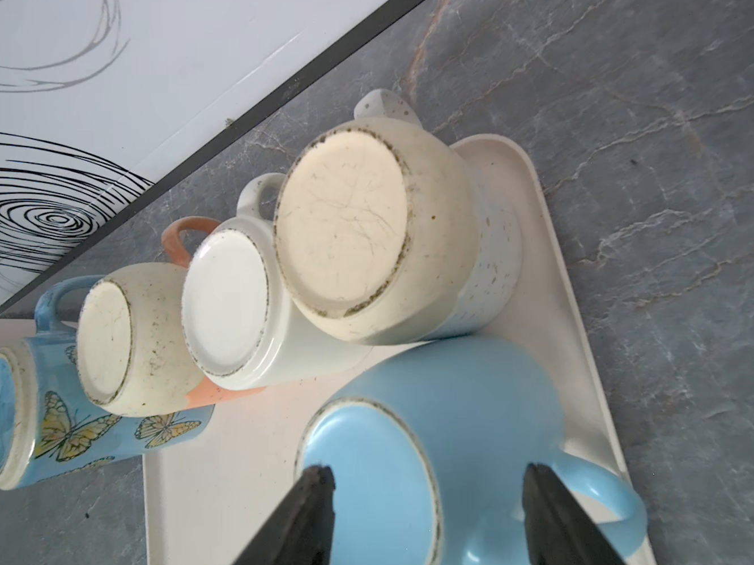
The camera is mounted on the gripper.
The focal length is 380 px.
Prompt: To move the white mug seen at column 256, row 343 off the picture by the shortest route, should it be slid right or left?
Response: left

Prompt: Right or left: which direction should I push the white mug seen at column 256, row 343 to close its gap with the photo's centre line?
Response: right

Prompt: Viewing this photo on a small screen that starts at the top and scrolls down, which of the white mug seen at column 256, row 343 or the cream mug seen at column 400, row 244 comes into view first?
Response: the cream mug

